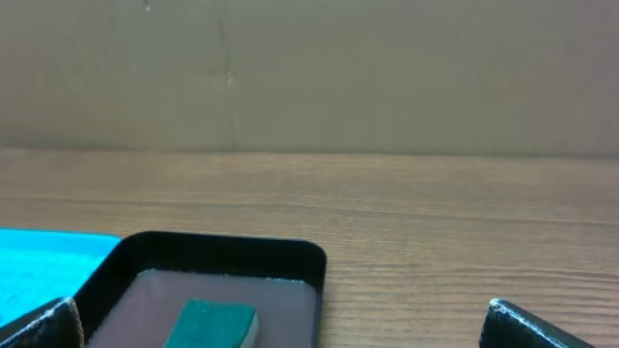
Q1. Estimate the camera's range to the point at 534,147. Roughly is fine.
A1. About 61 cm from the camera.

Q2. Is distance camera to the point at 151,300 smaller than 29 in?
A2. yes

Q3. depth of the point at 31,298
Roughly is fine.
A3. 35 cm.

